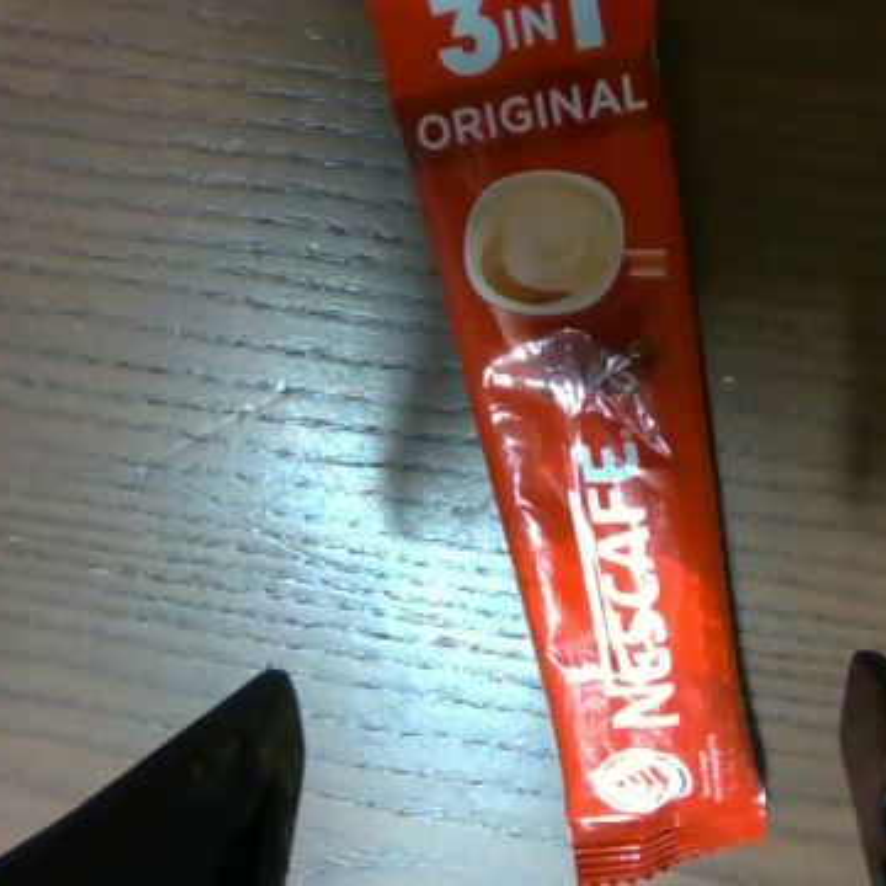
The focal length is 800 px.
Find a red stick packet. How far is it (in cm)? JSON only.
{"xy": [520, 75], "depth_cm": 8.6}
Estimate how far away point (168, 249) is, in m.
0.103
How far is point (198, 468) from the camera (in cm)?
11.5
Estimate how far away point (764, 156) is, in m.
0.096
